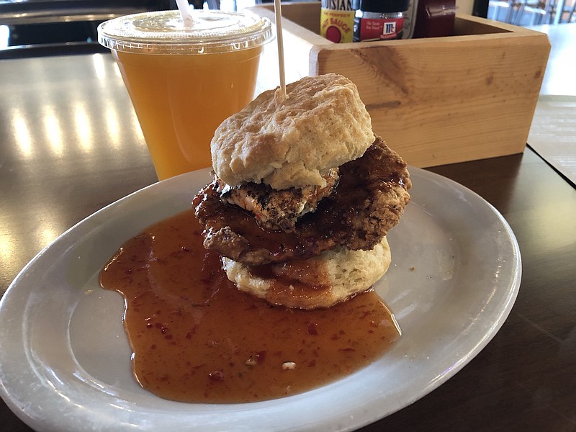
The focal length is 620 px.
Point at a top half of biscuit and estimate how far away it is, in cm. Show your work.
Pixel: (293, 134)
Edge pixels: (212, 163), (365, 109)
Size in pixels = sqrt((365 - 212)**2 + (163 - 109)**2) = 162 px
Real size ~ 7.1 cm
Depth = focal length * real size / size in pixels = 620 * 7.1 / 162 = 27.2 cm
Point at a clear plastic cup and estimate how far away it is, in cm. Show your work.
Pixel: (186, 76)
Edge pixels: (158, 177), (206, 10)
Size in pixels = sqrt((206 - 158)**2 + (177 - 10)**2) = 174 px
Real size ~ 10.5 cm
Depth = focal length * real size / size in pixels = 620 * 10.5 / 174 = 37.4 cm
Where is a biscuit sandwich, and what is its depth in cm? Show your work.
Pixel: (304, 194)
Edge pixels: (293, 307), (312, 78)
Size in pixels = sqrt((312 - 293)**2 + (307 - 78)**2) = 230 px
Real size ~ 10.7 cm
Depth = focal length * real size / size in pixels = 620 * 10.7 / 230 = 28.8 cm
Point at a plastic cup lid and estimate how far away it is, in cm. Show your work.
Pixel: (181, 37)
Edge pixels: (98, 34), (271, 29)
Size in pixels = sqrt((271 - 98)**2 + (34 - 29)**2) = 173 px
Real size ~ 10.0 cm
Depth = focal length * real size / size in pixels = 620 * 10.0 / 173 = 35.8 cm
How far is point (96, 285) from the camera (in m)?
0.306
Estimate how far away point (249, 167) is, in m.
0.270
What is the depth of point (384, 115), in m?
0.390
